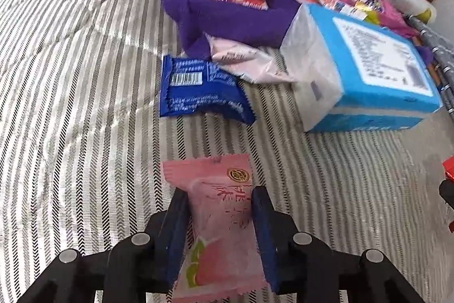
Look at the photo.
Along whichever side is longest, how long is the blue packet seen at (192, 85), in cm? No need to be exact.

Estimated 6 cm.

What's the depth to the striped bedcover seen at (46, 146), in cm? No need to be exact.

Roughly 13 cm.

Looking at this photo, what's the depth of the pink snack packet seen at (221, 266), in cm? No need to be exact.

The depth is 9 cm.

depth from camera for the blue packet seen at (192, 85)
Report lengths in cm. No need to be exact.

16 cm or so.

